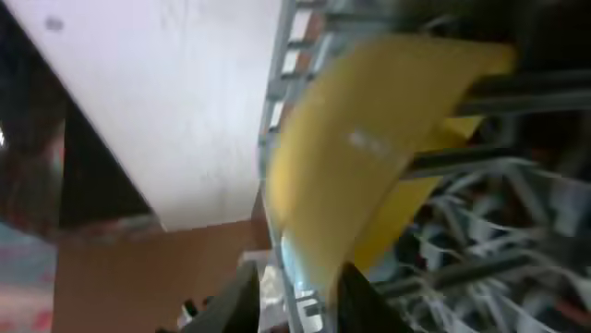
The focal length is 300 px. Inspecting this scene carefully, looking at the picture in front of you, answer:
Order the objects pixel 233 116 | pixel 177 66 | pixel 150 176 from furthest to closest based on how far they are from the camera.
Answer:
pixel 150 176
pixel 233 116
pixel 177 66

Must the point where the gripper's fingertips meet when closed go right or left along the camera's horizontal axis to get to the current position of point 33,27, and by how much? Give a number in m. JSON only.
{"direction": "left", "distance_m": 0.341}

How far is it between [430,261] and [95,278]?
1.282 meters

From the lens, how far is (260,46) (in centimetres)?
48.7

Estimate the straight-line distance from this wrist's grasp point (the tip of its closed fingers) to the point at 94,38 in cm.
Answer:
47.7

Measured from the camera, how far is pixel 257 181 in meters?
1.007

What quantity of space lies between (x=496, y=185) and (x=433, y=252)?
0.082 meters

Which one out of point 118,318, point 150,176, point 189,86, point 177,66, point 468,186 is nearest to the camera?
point 468,186

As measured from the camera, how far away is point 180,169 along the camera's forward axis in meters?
0.823

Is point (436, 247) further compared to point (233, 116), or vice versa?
point (233, 116)

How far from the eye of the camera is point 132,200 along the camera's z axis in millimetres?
936

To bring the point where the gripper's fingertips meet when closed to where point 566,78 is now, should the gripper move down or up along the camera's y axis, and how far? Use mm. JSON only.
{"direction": "up", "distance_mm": 76}

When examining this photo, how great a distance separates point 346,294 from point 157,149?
0.719 m

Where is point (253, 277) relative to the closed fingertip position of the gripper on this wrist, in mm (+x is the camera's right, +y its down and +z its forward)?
(-11, -4, -12)

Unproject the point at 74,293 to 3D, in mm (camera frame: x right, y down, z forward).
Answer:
(-806, 473, 1094)

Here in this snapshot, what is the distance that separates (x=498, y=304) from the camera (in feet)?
0.630

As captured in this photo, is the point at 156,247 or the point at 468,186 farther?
the point at 156,247

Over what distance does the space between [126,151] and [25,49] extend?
297 mm

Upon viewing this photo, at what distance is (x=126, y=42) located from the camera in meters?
0.429

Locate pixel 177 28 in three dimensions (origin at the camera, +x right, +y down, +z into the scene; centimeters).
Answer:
(-16.4, -19.5, 42.4)

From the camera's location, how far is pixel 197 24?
0.425 metres

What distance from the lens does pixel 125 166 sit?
2.454 feet

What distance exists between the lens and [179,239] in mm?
1259

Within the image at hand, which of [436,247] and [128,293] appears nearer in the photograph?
[436,247]

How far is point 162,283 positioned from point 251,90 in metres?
0.953

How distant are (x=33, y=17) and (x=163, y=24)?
0.507ft

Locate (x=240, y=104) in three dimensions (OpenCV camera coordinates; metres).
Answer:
(-0.107, -0.125, 0.614)
